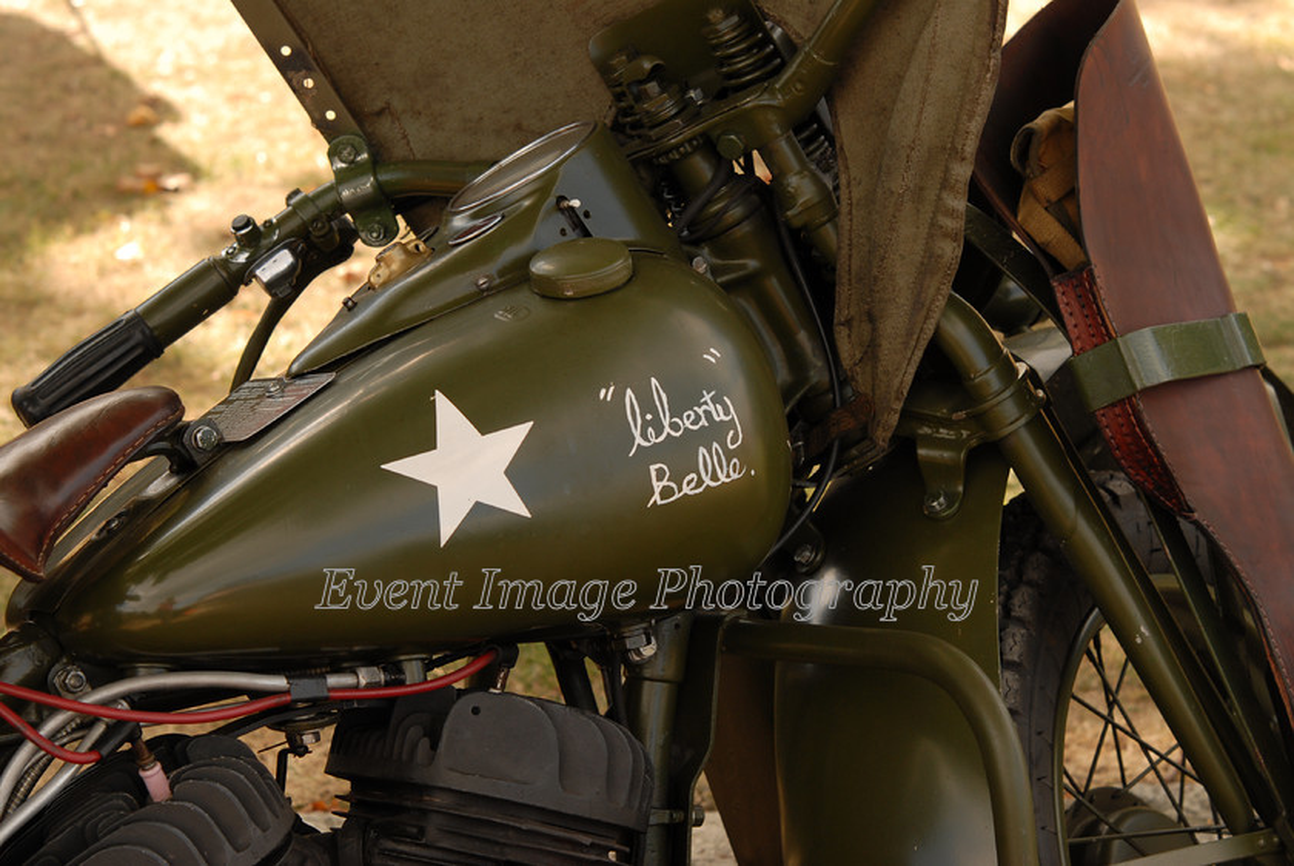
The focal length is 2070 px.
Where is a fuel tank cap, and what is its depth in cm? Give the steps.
Location: (581, 268)
Endpoints: (530, 276), (632, 259)
Size in pixels = sqrt((632 - 530)**2 + (276 - 259)**2) = 103 px
Real size ~ 7.0 cm
Distance from the camera = focal length * real size / size in pixels = 2070 * 7.0 / 103 = 140.7 cm
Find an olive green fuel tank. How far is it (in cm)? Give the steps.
Location: (455, 469)
Endpoints: (11, 610), (763, 358)
Size in pixels = sqrt((763 - 11)**2 + (610 - 358)**2) = 793 px
Real size ~ 52.2 cm
Distance from the camera = focal length * real size / size in pixels = 2070 * 52.2 / 793 = 136.3 cm
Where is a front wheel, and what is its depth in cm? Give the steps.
Location: (1088, 708)
Endpoints: (1023, 501), (1131, 859)
Size in pixels = sqrt((1131 - 1023)**2 + (859 - 501)**2) = 374 px
Real size ~ 30.5 cm
Distance from the camera = focal length * real size / size in pixels = 2070 * 30.5 / 374 = 168.8 cm
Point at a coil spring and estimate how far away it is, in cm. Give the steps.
Location: (740, 50)
Endpoints: (709, 11), (766, 80)
Size in pixels = sqrt((766 - 709)**2 + (80 - 11)**2) = 89 px
Real size ~ 6.6 cm
Distance from the camera = focal length * real size / size in pixels = 2070 * 6.6 / 89 = 153.5 cm
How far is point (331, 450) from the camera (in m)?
1.340
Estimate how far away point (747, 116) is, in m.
1.507
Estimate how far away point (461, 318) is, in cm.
140.3
